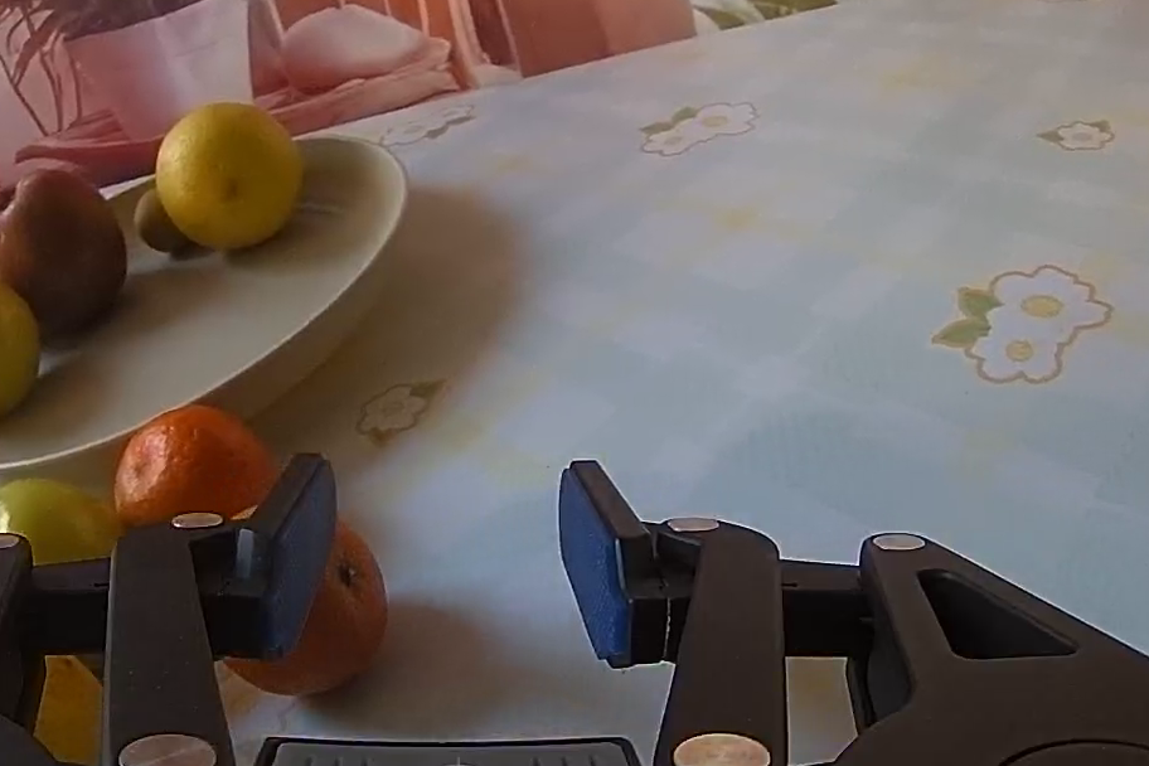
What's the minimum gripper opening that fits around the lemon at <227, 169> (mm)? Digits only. 54
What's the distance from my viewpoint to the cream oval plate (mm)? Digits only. 308
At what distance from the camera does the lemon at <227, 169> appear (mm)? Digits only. 327
